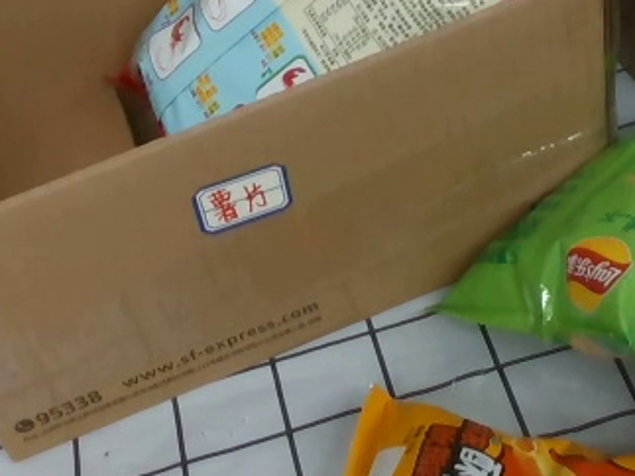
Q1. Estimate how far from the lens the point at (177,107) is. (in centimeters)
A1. From where the picture was taken, the point at (177,107) is about 58.8 cm away.

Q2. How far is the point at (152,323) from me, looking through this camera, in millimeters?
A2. In this image, the depth of the point at (152,323) is roughly 510 mm.

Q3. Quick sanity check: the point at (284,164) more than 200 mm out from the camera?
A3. yes

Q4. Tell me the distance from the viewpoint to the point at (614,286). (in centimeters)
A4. The point at (614,286) has a depth from the camera of 44.5 cm.

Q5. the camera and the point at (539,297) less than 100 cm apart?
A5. yes

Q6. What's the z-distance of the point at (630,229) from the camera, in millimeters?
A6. The distance from the camera to the point at (630,229) is 460 mm.

